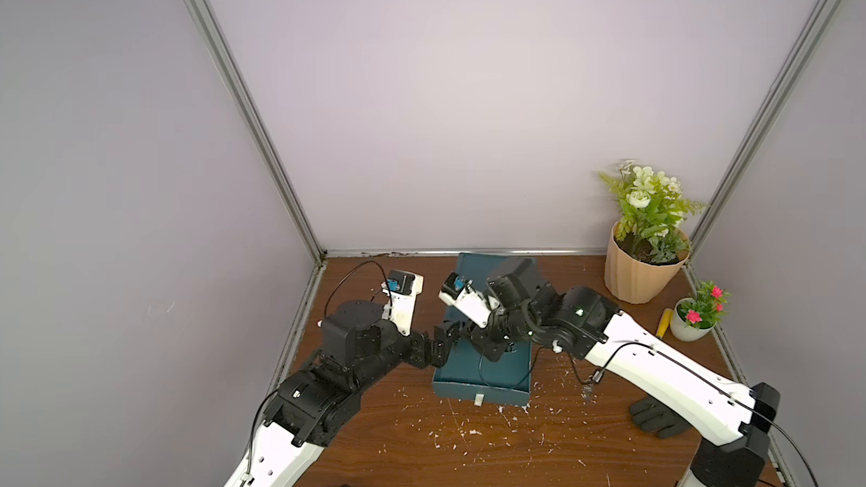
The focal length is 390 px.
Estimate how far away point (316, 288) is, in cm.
118.7
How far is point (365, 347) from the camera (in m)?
0.482
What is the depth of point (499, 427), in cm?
88.6
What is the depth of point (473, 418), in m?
0.899
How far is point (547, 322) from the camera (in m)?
0.489
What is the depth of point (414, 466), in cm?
83.7
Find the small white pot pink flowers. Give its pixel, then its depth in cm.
(691, 321), 93.2 cm
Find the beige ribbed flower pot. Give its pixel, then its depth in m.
(630, 280), 1.016 m
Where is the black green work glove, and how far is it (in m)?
(648, 409), 0.894 m
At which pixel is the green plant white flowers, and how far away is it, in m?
(653, 205), 0.914 m
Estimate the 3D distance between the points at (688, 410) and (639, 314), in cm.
67.2
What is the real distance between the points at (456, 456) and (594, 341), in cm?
53.0
